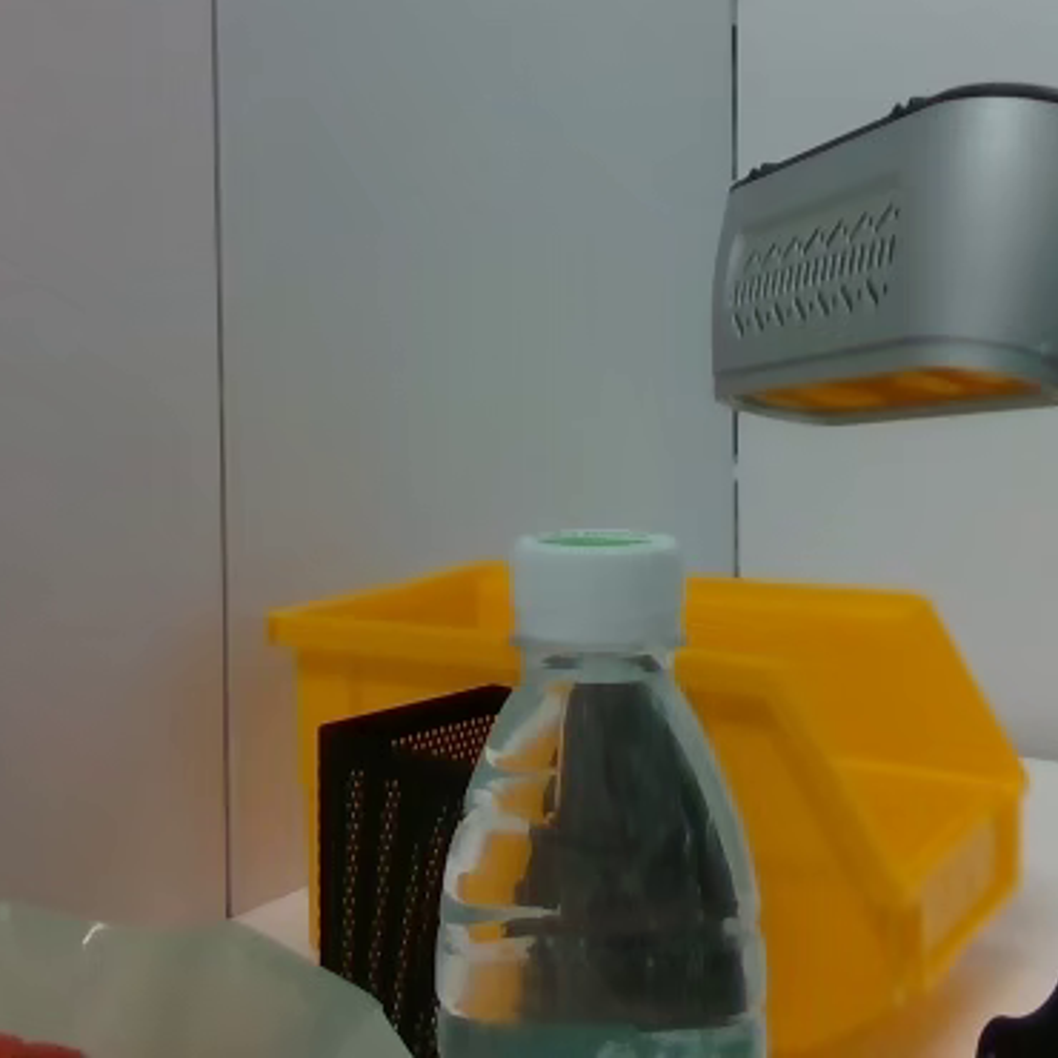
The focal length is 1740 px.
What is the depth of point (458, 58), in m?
0.773
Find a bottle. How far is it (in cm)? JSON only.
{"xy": [596, 887], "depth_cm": 30.5}
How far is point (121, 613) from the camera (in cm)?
60.9
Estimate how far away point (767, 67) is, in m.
0.971
